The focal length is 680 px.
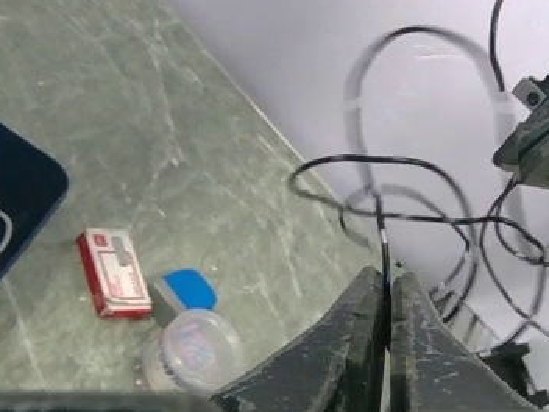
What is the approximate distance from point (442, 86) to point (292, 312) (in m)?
0.340

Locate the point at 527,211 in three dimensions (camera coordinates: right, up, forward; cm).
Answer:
(31.7, -0.7, 80.3)

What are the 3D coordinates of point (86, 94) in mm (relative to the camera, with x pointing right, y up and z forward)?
(-169, 104, 673)

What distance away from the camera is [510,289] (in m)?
0.847

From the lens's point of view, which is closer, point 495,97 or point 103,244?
point 103,244

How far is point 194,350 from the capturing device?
1.639ft

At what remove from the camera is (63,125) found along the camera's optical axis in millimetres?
628

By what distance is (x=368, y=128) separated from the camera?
2.828ft

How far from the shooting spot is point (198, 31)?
3.041ft

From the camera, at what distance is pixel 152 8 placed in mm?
848

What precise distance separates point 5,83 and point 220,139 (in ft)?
0.734

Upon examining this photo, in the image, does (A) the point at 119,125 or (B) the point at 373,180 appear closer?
(A) the point at 119,125

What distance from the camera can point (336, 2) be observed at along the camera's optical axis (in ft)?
2.716

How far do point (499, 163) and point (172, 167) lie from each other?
511mm

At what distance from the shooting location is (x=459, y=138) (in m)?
0.811

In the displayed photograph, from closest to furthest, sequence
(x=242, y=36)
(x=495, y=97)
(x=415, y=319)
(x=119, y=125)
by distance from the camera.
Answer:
(x=415, y=319) → (x=119, y=125) → (x=495, y=97) → (x=242, y=36)

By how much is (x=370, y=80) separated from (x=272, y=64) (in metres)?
0.135

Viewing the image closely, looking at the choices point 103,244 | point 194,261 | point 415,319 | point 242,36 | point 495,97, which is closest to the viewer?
point 415,319

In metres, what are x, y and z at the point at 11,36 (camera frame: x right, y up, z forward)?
(-0.228, 0.151, 0.658)

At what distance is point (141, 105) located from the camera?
0.714 meters

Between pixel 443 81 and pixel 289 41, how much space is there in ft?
0.680

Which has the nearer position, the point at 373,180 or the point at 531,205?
the point at 531,205

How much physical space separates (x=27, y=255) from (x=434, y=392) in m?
0.483
